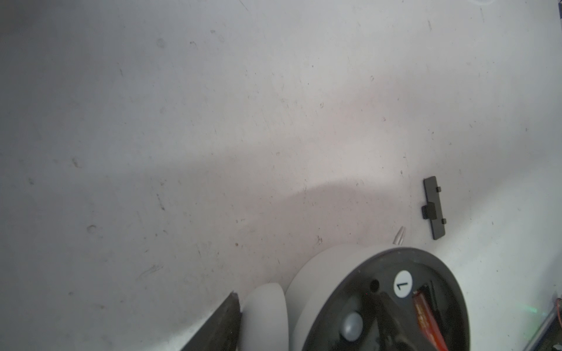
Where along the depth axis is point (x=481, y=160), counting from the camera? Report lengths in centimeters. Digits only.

22

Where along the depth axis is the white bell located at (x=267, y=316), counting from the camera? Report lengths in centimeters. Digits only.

8

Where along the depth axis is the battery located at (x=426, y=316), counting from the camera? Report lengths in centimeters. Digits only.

11

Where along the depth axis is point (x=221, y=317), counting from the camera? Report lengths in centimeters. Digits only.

7

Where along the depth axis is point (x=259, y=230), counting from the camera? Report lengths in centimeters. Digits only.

12

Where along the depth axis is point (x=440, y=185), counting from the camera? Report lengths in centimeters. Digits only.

19

